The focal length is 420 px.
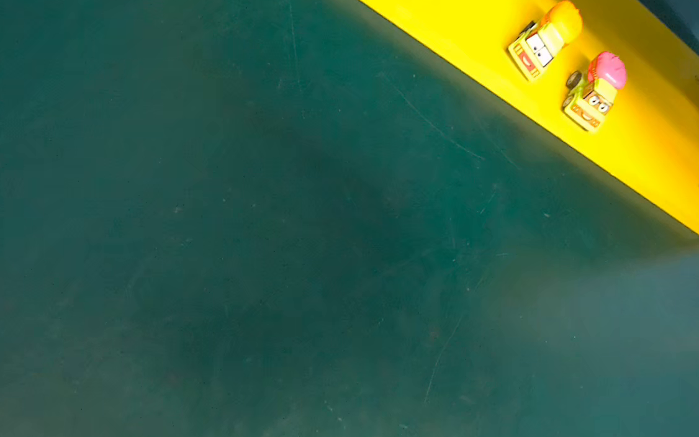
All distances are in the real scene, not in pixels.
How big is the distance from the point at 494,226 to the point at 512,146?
0.202 feet

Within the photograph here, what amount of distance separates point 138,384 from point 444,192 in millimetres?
176

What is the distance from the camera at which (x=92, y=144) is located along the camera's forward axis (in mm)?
199

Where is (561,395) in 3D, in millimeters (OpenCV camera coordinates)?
(133, 103, 240)

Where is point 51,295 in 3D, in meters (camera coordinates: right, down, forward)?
(-0.112, 0.028, 0.179)

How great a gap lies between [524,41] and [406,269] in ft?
0.55

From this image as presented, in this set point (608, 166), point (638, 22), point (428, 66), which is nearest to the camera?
point (428, 66)

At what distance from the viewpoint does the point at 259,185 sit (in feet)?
0.71

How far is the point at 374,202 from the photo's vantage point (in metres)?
0.23

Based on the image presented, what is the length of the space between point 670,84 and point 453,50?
0.25m

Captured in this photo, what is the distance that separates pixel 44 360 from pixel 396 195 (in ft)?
0.55

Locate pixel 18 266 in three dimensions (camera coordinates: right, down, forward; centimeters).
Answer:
(-12.3, 1.7, 17.9)

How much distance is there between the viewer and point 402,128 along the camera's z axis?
0.835 feet

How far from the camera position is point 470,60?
0.906ft

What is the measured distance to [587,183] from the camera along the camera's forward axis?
29.8 centimetres

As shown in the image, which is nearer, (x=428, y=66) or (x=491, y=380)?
(x=491, y=380)

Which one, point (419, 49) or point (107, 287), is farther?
point (419, 49)

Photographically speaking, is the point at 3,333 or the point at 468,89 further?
the point at 468,89

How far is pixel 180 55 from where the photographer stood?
0.22 m

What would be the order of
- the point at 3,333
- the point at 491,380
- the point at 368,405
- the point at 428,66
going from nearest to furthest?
the point at 3,333 < the point at 368,405 < the point at 491,380 < the point at 428,66

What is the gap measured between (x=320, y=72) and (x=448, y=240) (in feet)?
0.39

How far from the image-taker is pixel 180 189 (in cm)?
20.5

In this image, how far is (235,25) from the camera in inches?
9.32
